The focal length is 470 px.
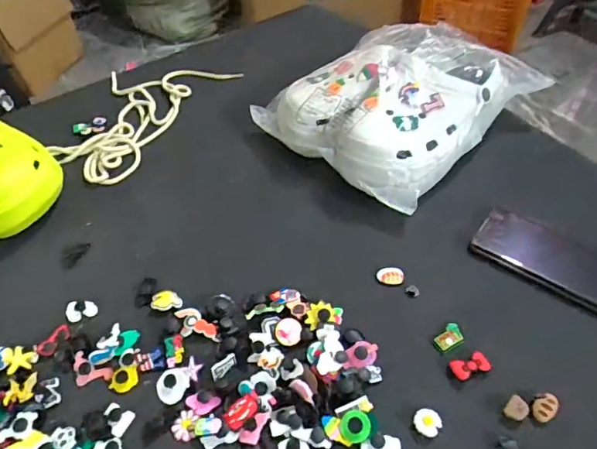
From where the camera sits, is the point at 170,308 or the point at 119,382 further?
the point at 170,308

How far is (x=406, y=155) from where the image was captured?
0.519 metres

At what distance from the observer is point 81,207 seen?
0.568 m

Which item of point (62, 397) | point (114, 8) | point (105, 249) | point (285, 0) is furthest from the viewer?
point (114, 8)

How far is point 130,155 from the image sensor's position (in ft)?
2.069

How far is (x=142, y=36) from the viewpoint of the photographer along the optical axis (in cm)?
236.0

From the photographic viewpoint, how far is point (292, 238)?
1.699ft

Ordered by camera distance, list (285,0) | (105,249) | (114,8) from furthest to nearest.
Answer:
(114,8), (285,0), (105,249)

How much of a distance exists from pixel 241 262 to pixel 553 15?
233.3 centimetres

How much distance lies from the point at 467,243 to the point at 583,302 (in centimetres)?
11.9

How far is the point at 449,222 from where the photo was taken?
50.3cm

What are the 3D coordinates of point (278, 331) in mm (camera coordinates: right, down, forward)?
(-18, 99, 438)

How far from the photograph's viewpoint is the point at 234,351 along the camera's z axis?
0.431 metres

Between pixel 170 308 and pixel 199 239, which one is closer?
pixel 170 308

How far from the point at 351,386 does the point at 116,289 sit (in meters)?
0.258

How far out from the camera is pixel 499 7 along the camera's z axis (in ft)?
6.004

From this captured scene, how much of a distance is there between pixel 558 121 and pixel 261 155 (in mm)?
1627

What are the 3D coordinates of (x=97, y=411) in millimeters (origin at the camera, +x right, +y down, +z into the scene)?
(-172, 161, 407)

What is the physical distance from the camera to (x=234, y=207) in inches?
21.96

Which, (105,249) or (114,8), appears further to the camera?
(114,8)

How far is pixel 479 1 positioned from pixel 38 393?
2.007m

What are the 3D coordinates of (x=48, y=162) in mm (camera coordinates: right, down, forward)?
(-296, -74, 560)

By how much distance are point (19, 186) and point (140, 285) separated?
180 millimetres
